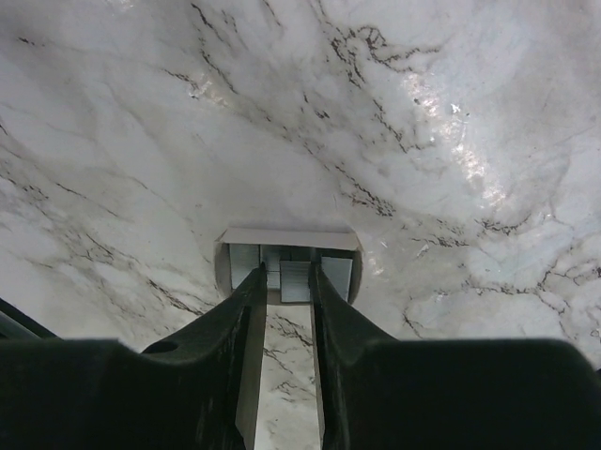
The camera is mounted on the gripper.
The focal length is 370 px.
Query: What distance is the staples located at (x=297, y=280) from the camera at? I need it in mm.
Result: 158
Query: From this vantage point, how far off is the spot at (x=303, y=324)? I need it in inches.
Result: 7.0
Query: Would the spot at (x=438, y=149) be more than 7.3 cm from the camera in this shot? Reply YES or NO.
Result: YES.
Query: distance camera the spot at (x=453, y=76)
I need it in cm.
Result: 12.4
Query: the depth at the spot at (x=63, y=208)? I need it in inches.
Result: 6.0
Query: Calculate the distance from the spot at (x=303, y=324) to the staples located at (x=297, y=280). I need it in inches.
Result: 1.3
